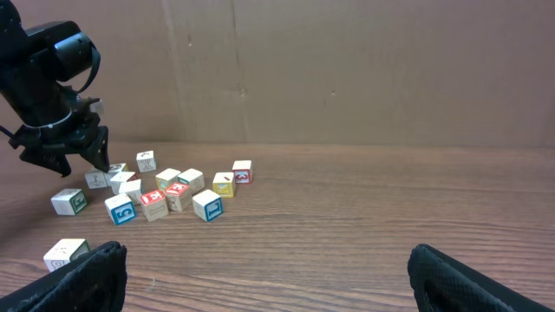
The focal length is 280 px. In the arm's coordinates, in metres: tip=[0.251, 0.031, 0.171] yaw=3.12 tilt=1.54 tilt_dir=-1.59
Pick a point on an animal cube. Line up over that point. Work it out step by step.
Animal cube: pixel (70, 247)
Spot straight below the gripper: below the image
Error right in the image ≈ -0.248 m
Error up in the image ≈ 0.171 m
Image right, in the arm's axes = (cos(yaw), sin(yaw)) = (cos(3.12), sin(3.12)) = (-1.000, 0.022)
Image up, in the arm's axes = (-sin(yaw), cos(yaw)) = (-0.022, -1.000)
Move = error right × image right + error up × image up = -0.248 × (-1.000, 0.022) + 0.171 × (-0.022, -1.000) = (0.244, -0.176) m
Target = tip + move = (0.251, 0.031) + (0.244, -0.176) = (0.495, -0.145) m
Length of the move = √(0.244² + (-0.176)²) = 0.301 m
Already lined up (within 0.02 m)? 0.301 ≥ 0.02, so no
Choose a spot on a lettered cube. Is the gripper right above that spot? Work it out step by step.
Lettered cube: pixel (120, 207)
Spot straight below the gripper: below the image
Error right in the image ≈ -0.233 m
Error up in the image ≈ 0.254 m
Image right, in the arm's axes = (cos(yaw), sin(yaw)) = (cos(3.12), sin(3.12)) = (-1.000, 0.022)
Image up, in the arm's axes = (-sin(yaw), cos(yaw)) = (-0.022, -1.000)
Move = error right × image right + error up × image up = -0.233 × (-1.000, 0.022) + 0.254 × (-0.022, -1.000) = (0.227, -0.259) m
Target = tip + move = (0.251, 0.031) + (0.227, -0.259) = (0.478, -0.228) m
Length of the move = √(0.227² + (-0.259)²) = 0.344 m
Lined up (within 0.02 m)? 0.344 ≥ 0.02, so no
